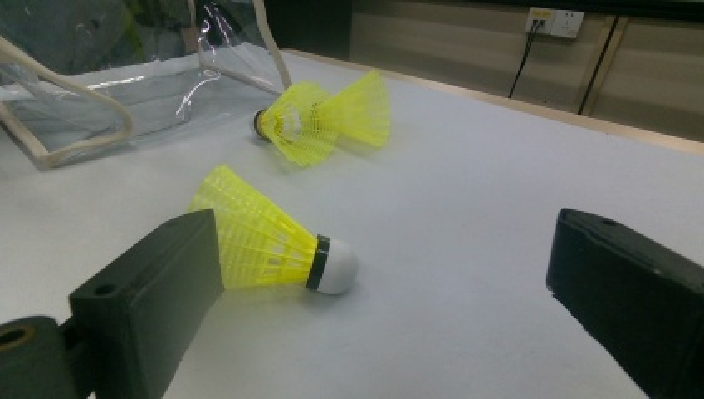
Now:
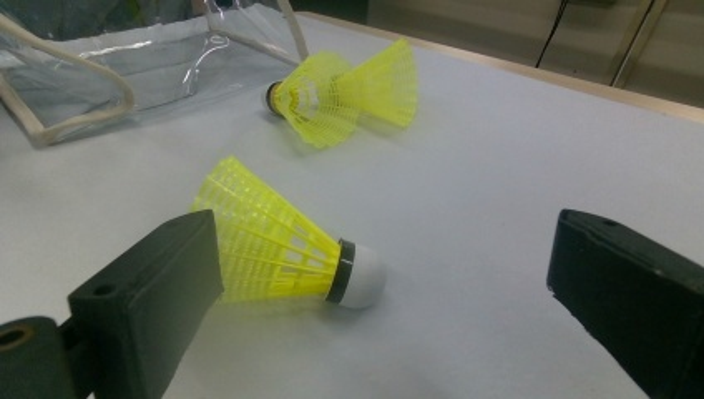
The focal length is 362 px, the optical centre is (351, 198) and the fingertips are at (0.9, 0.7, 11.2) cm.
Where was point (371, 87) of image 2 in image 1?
[347, 112]
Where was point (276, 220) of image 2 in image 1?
[262, 215]
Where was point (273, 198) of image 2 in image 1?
[259, 199]
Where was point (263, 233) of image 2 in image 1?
[251, 226]
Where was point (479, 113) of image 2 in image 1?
[446, 135]
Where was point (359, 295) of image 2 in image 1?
[334, 280]
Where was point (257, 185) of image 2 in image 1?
[246, 188]
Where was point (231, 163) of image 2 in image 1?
[224, 170]
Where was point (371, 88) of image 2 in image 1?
[347, 114]
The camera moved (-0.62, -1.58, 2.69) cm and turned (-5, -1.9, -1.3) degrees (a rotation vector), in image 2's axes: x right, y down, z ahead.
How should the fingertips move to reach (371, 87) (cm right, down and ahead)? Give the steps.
Same point in image 1: (347, 112)
Lens distortion: small, but the shift is too small to rely on once the turn is undone
Depth ≈ 28.4 cm
Right of the camera = (x - centre x) · depth / focal length = (371 - 351) · 28.4 / 362 = 1.6 cm
Down from the camera = (y - centre y) · depth / focal length = (87 - 198) · 28.4 / 362 = -8.7 cm
Offset = (right, down, depth) - fingertips = (1.6, -8.7, 28.4) - (0.9, 0.7, 11.2) = (0.7, -9.4, 17.2) cm
Would the fingertips close on that exact spot? no
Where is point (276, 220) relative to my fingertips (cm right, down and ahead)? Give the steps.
Same point in image 1: (262, 215)
Lens distortion: small
Corrected for the turn = (262, 215) rotated by (5, 1.9, 1.3) degrees = (275, 182)
Parallax in y = 182 - 220 = -38 px
Pixels from centre = 182 - 198 = -16 px
Depth = (focal length · move down - pixels from centre · move ahead) / parallax = (362 · (-1.58) - (-16) · 2.69) / (-38) = (-571.96 - (-43.04)) / (-38) = -528.92 / (-38) = 13.9 cm
Right of the camera = (x - centre x) · depth / focal length = (276 - 351) · 13.9 / 362 = -2.9 cm
Down from the camera = (y - centre y) · depth / focal length = (220 - 198) · 13.9 / 362 = 0.8 cm
Offset = (right, down, depth) - fingertips = (-2.9, 0.8, 13.9) - (0.9, 0.7, 11.2) = (-3.8, 0.1, 2.7) cm
Would the fingertips close on that exact spot? no
